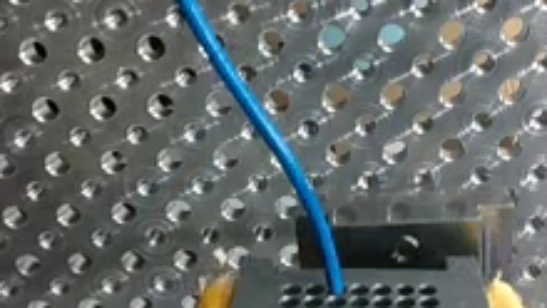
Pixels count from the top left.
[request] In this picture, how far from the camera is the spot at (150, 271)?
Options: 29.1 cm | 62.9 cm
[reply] 29.1 cm
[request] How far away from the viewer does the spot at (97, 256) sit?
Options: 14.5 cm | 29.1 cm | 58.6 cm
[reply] 29.1 cm
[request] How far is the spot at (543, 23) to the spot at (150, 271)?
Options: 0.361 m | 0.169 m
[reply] 0.169 m
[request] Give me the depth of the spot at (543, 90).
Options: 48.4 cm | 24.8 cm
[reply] 24.8 cm
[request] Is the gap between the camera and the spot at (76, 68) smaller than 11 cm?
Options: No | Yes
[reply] No
